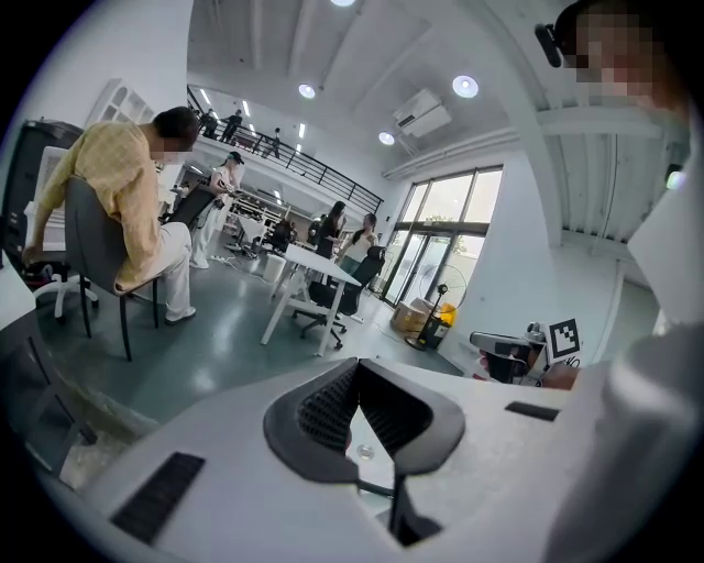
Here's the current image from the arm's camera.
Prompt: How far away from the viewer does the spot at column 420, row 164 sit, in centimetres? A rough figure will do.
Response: 453 cm.

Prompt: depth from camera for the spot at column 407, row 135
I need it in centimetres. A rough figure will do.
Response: 430 cm.

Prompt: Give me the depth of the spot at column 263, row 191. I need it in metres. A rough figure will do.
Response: 5.17 m.

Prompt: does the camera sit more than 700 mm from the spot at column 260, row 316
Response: Yes.

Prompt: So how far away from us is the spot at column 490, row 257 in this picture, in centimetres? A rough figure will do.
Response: 247 cm.

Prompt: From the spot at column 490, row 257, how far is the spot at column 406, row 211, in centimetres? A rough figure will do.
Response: 363 cm.

